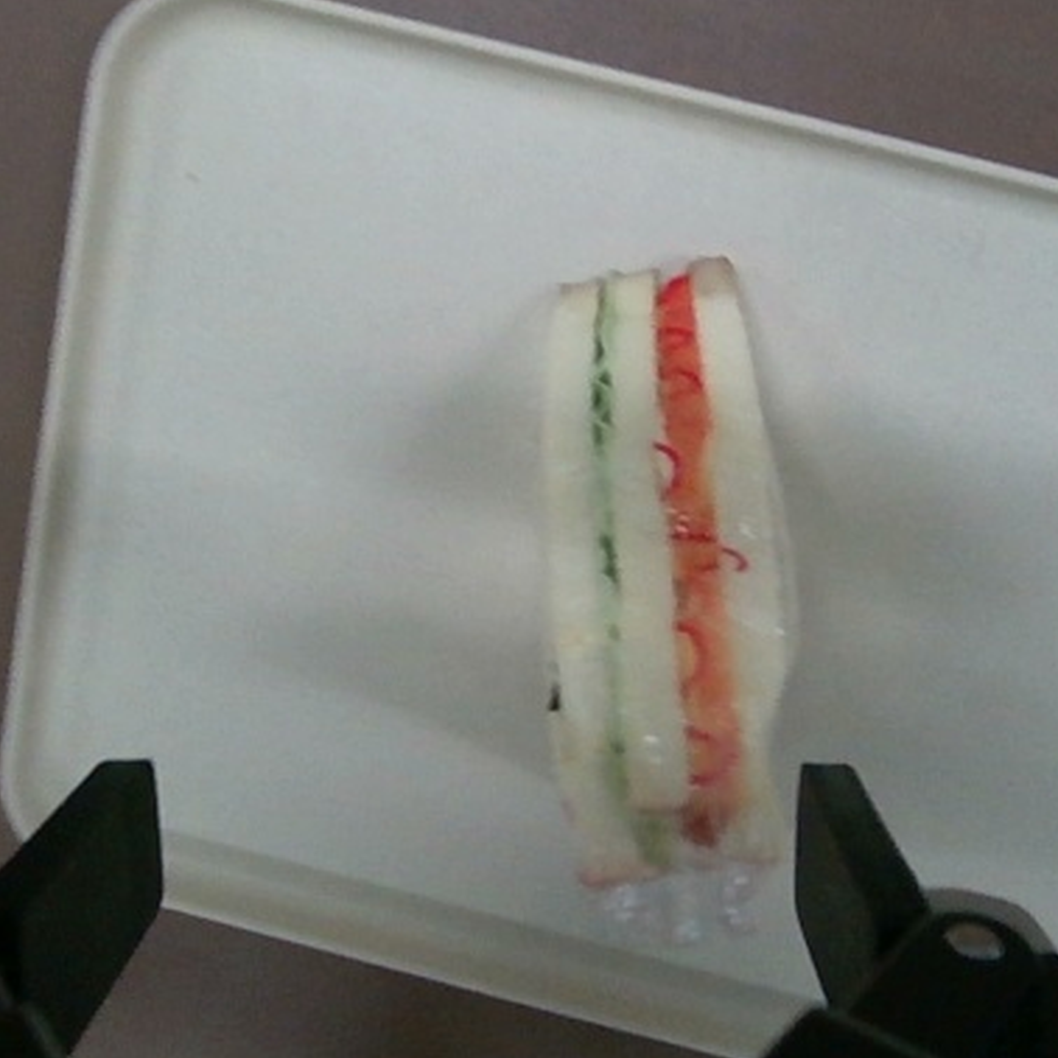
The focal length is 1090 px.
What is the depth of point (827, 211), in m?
0.28
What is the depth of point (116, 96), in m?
0.29
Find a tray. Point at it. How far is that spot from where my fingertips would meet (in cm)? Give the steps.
Where the fingertips would meet: pixel (486, 779), depth: about 16.3 cm
Tray: pixel (281, 446), depth: about 30.6 cm
Ahead = object depth - fingertip depth = 30.6 - 16.3 = 14.3 cm
Right of the fingertips: about -6.8 cm
Down from the fingertips: about -4.8 cm
Distance = sqrt(ahead^2 + right^2 + down^2) = sqrt(14.3^2 + (-6.8)^2 + (-4.8)^2) = 16.5 cm
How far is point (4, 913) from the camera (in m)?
0.11
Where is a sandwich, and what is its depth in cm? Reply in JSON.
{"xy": [659, 558], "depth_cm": 23.1}
